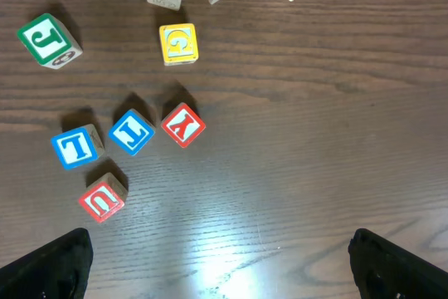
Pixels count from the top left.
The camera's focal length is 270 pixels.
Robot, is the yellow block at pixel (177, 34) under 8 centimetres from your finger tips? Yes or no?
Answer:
no
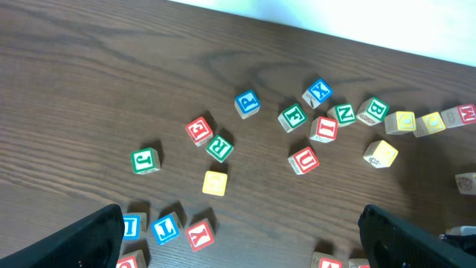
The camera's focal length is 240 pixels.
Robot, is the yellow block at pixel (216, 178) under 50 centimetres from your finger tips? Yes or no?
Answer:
yes
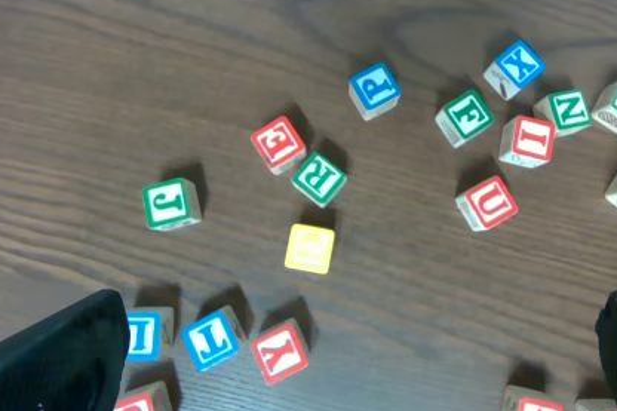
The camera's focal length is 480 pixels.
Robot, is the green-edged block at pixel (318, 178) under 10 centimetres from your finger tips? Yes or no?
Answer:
no
